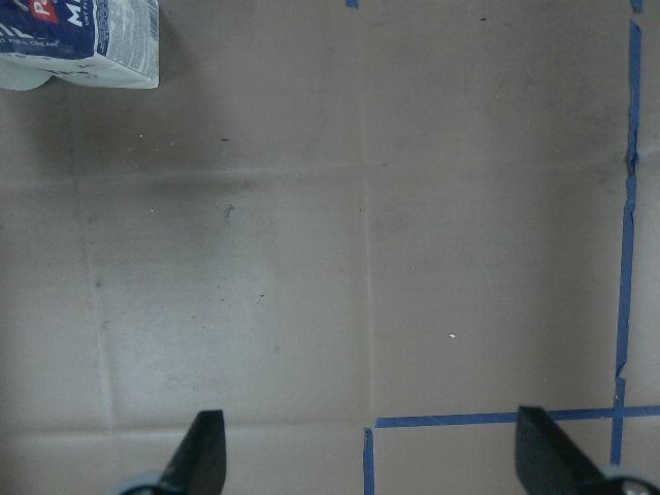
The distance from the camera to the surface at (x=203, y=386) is 17.6 in.
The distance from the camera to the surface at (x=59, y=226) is 16.8 in.
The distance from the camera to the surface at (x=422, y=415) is 17.7 in.
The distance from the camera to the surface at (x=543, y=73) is 15.9 in.
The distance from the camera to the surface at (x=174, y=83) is 16.0 in.
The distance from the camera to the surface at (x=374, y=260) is 16.9 in.
